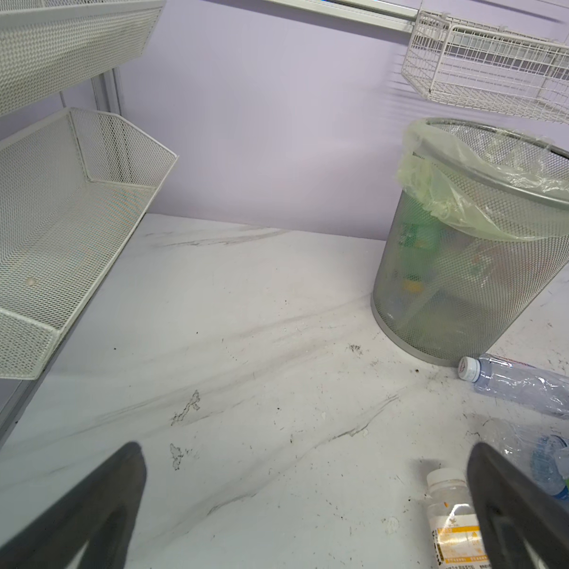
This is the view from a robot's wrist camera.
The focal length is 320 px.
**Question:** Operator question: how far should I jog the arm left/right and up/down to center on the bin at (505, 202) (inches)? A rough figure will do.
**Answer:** 8 inches right and 0 inches up

